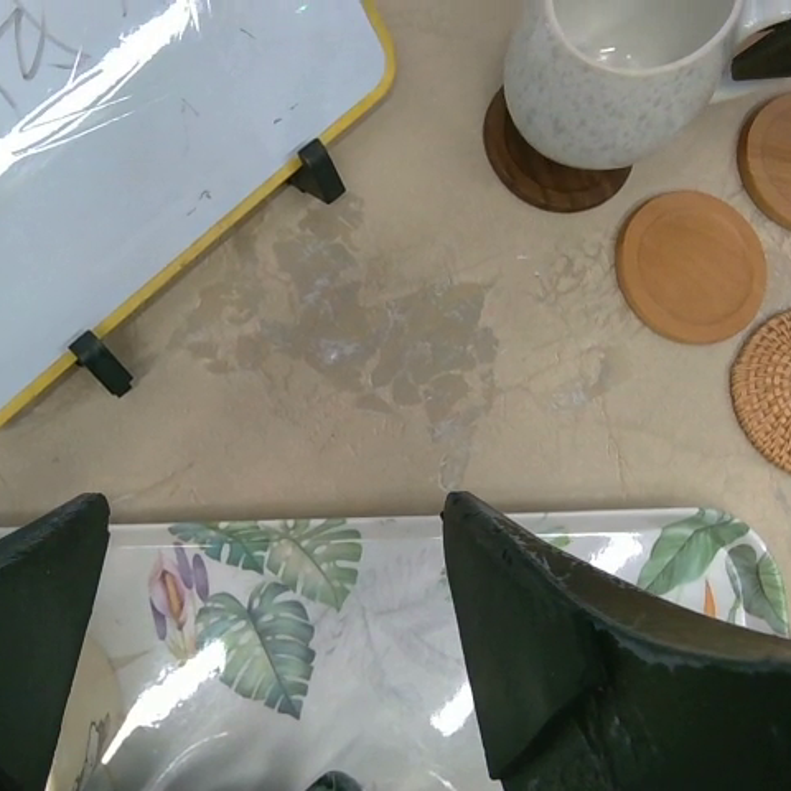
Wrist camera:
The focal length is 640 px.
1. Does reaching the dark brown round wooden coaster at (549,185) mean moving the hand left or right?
right
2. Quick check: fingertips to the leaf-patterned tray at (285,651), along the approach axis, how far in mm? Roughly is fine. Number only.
39
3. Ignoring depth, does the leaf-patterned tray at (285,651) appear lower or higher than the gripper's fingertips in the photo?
lower
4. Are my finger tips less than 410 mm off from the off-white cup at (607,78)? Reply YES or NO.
YES
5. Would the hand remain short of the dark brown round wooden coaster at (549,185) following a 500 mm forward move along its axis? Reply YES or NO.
NO
